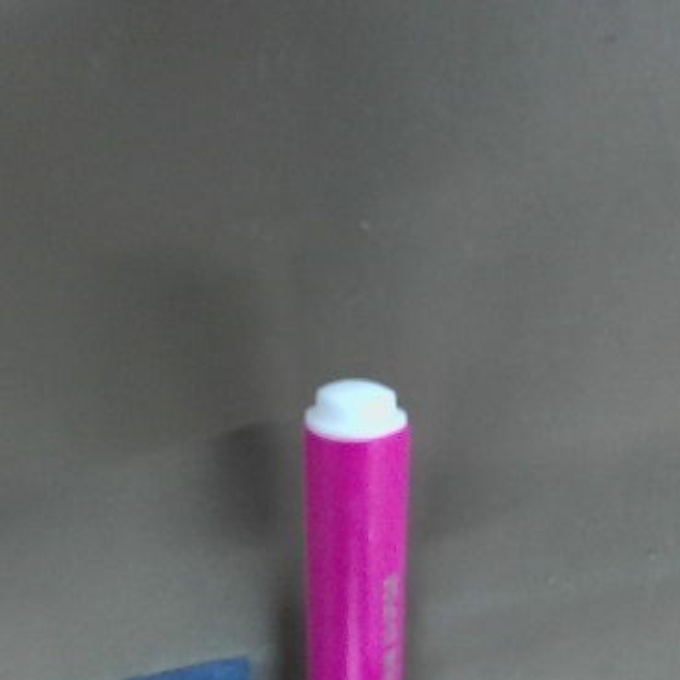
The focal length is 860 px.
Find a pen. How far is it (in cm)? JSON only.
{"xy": [356, 422], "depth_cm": 12.8}
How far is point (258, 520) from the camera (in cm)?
15.1
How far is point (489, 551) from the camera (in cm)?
15.5
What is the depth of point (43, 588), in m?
0.153
